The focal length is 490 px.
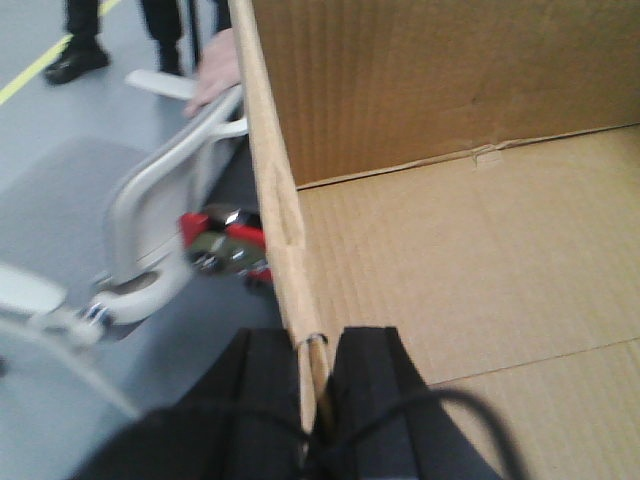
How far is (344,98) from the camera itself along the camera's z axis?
11.45 inches

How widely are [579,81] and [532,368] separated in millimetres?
183

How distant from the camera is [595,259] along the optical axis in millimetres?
325

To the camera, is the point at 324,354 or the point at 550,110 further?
the point at 550,110

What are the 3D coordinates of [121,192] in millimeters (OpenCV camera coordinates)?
(-219, -31, 585)

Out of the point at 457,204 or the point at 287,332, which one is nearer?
the point at 287,332

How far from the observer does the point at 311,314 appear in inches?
4.31

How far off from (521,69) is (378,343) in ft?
0.850

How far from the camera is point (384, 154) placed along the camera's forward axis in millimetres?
346

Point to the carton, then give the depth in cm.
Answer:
[451, 270], 33.1 cm

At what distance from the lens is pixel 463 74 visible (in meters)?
0.293

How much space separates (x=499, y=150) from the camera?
14.42 inches

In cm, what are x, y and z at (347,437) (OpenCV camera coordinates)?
(0.6, 3.5, 7.9)

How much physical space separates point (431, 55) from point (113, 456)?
0.261 m

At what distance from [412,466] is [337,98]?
24.4cm

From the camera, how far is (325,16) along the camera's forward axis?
23.8 centimetres

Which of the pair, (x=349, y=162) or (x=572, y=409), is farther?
(x=349, y=162)

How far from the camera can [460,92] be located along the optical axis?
30.6 centimetres
